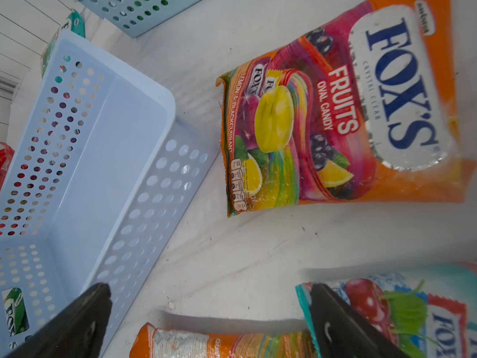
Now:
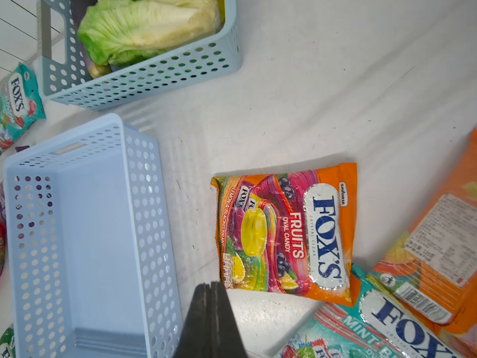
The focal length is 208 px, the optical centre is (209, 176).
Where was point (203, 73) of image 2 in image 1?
out of view
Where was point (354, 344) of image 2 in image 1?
out of view
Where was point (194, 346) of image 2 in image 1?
on the gripper
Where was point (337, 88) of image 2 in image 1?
out of view
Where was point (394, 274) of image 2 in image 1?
out of view
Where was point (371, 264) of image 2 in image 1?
out of view
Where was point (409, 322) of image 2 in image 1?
out of view
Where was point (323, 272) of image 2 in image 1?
moved
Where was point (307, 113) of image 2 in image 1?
out of view
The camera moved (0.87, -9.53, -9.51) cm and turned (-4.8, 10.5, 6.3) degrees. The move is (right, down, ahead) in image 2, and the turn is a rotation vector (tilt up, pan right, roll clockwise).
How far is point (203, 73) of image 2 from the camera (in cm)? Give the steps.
Match in image 1: out of view, so can't triangulate
Estimated depth ≈ 27.0 cm
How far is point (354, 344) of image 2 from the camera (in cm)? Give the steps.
Match in image 1: out of view, so can't triangulate
Estimated depth ≈ 20.8 cm
